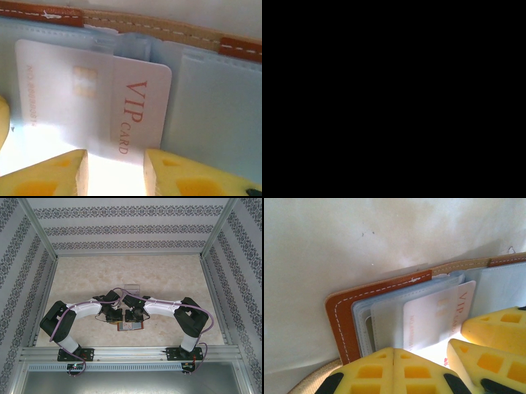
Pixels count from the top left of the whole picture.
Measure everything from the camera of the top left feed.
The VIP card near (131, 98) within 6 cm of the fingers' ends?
Yes.

